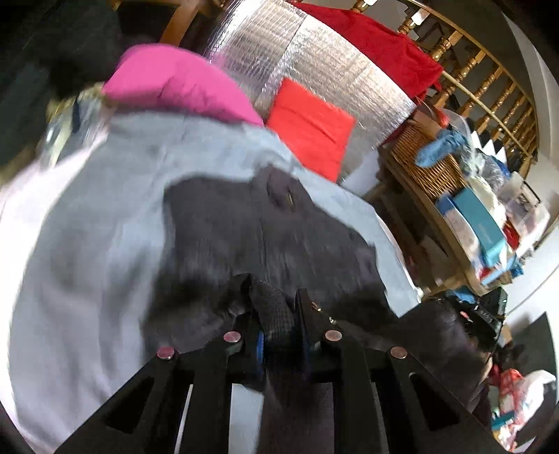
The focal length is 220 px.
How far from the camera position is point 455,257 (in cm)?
57.5

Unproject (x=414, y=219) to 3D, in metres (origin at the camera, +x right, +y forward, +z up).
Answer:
(0.796, 1.075, 0.124)

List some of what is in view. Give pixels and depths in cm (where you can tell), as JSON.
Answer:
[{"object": "pink cushion", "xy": [175, 84], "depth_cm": 30.5}, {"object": "light grey cloth", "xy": [91, 251]}, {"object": "silver foil panel", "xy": [314, 59], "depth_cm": 67.0}, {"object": "red cushion", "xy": [311, 129], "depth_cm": 80.7}, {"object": "dark quilted jacket", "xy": [266, 241]}]

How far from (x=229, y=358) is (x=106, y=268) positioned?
0.867 feet

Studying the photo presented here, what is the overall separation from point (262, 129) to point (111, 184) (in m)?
0.470

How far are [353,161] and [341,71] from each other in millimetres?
505

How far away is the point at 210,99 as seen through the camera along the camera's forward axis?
381 millimetres

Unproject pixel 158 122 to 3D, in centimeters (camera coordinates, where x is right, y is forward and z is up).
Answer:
(-28.3, 39.2, 27.8)

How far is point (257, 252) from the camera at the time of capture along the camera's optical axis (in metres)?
0.346

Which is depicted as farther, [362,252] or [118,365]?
[362,252]

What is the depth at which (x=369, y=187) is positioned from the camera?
1252mm

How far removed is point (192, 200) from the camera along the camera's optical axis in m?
0.351

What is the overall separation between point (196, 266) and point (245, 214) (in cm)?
15.6

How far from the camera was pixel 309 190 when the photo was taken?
0.650 m

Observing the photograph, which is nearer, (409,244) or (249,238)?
(249,238)

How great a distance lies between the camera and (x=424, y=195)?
29.33 inches

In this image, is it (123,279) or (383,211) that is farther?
(383,211)

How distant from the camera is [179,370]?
0.201ft
